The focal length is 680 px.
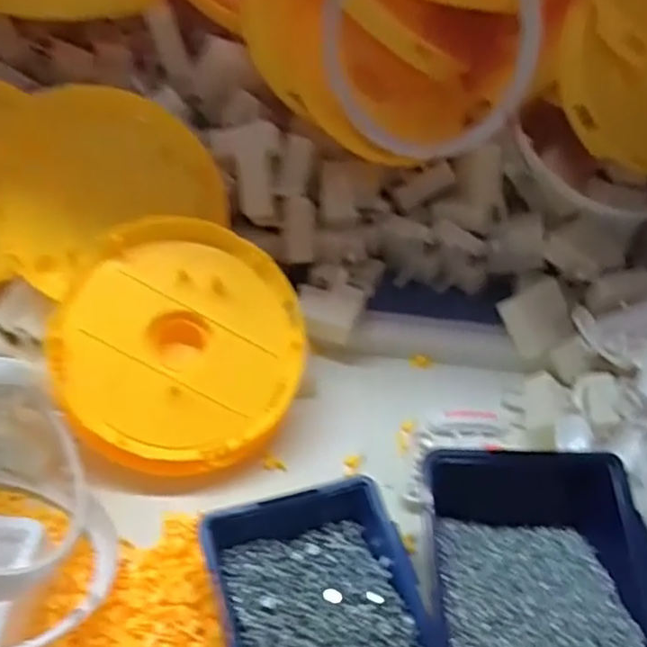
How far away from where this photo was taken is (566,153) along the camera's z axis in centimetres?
67.9

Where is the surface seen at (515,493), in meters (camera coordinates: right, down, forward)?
(0.162, 0.144, 0.550)

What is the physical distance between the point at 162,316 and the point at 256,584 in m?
0.226

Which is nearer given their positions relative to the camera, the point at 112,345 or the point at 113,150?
the point at 112,345

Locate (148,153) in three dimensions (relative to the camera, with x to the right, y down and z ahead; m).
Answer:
(-0.143, -0.135, 0.599)

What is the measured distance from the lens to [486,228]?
66.4 cm

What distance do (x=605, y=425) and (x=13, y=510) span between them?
452mm

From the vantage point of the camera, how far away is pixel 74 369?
0.512 meters

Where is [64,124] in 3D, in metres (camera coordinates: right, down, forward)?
(-0.200, -0.149, 0.572)

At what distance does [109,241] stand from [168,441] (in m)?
0.158

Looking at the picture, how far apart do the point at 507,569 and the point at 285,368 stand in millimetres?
228

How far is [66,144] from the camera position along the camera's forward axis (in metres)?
0.575

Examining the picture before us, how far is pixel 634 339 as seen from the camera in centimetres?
55.0

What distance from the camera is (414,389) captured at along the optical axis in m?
0.625

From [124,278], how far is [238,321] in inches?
3.57

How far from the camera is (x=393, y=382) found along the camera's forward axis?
24.71 inches

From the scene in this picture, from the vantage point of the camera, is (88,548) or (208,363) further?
(208,363)

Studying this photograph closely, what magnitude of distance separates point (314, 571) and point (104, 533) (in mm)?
153

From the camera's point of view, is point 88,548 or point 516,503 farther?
point 516,503

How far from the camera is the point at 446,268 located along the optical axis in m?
0.674

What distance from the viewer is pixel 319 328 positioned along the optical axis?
1.997ft

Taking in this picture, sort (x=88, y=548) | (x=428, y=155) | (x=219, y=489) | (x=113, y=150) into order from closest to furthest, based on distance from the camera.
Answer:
(x=88, y=548)
(x=219, y=489)
(x=113, y=150)
(x=428, y=155)

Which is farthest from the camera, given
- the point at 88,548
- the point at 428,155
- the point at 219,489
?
the point at 428,155
